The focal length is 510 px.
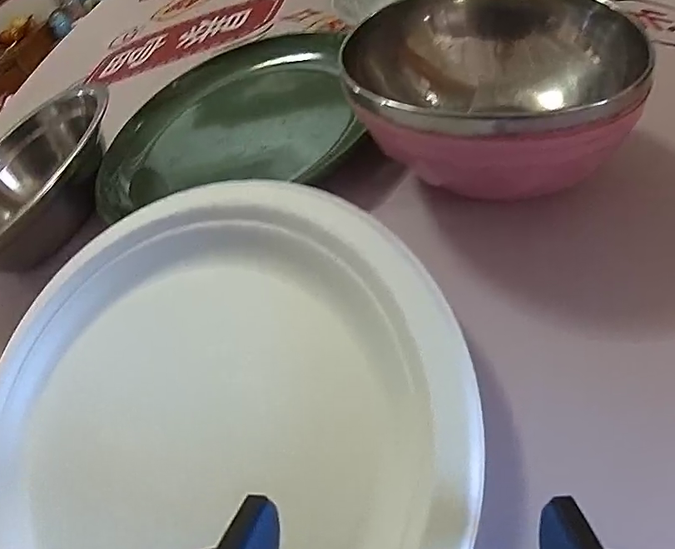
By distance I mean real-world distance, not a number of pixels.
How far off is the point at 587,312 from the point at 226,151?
0.204 meters

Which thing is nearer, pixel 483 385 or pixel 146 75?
pixel 483 385

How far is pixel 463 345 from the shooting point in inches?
5.91

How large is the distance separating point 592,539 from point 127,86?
1.485ft

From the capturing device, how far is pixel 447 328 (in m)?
0.154

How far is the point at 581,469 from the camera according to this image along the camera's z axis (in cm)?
13.7

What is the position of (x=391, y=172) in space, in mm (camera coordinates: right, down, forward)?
(24, -48, 235)

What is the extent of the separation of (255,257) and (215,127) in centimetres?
12.3

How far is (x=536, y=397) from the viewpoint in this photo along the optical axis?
0.510ft

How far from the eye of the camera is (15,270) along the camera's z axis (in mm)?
269

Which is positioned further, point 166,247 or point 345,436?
point 166,247

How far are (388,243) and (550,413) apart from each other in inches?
3.15

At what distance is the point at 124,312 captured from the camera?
22.5 cm

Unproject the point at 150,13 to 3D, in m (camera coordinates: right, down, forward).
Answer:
(-0.229, -0.318, 0.526)

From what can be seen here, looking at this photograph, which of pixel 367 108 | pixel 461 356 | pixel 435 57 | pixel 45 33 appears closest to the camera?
pixel 461 356

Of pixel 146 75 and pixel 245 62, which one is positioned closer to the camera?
pixel 245 62

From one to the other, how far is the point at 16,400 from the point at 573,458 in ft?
0.777

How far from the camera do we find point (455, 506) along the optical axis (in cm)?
12.4

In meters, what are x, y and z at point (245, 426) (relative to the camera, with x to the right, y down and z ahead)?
(-0.035, 0.054, 0.178)

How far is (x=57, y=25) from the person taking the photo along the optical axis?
6.638 ft

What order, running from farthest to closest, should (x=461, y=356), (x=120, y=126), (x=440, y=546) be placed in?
(x=120, y=126) → (x=461, y=356) → (x=440, y=546)

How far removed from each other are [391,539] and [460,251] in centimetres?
11.3

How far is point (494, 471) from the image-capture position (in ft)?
0.476
